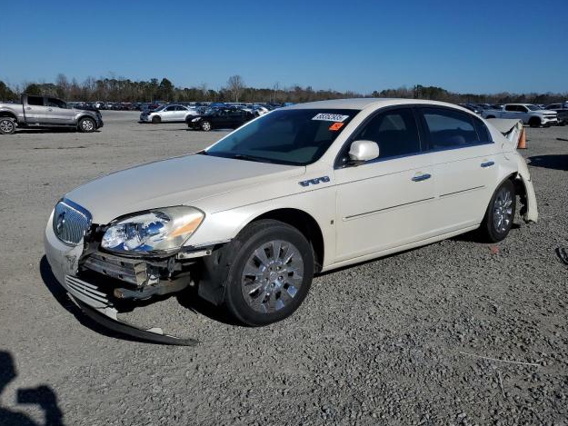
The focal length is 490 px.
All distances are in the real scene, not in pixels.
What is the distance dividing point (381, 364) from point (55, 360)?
6.71ft

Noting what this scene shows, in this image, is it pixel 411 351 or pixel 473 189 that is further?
pixel 473 189

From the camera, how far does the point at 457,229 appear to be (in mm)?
4975

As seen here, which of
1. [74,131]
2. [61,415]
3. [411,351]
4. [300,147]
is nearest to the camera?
[61,415]

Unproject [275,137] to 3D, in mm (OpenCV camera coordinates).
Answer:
(-77, -710, 4653)

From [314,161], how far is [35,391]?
8.04ft

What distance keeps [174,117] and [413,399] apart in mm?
37749

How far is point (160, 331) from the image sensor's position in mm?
3207

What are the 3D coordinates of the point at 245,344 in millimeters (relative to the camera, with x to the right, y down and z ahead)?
(-258, 890, 3341)

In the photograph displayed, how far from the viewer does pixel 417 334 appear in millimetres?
3459

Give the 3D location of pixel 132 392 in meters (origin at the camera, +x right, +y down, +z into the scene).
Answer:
(-0.86, 1.02, 2.80)

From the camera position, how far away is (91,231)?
10.9 ft

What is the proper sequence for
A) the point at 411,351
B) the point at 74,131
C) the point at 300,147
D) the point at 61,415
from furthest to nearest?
the point at 74,131 > the point at 300,147 > the point at 411,351 > the point at 61,415

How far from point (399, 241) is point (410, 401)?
1.91 metres

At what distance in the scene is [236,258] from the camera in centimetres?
330

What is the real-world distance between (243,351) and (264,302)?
0.43 m

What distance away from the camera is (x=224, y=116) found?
30039 millimetres

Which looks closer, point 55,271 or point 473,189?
point 55,271

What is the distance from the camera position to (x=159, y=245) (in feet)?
10.4

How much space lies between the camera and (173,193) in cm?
344

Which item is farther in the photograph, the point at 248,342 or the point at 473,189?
the point at 473,189

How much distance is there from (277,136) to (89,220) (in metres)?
1.97

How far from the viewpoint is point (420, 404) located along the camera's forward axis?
267 cm
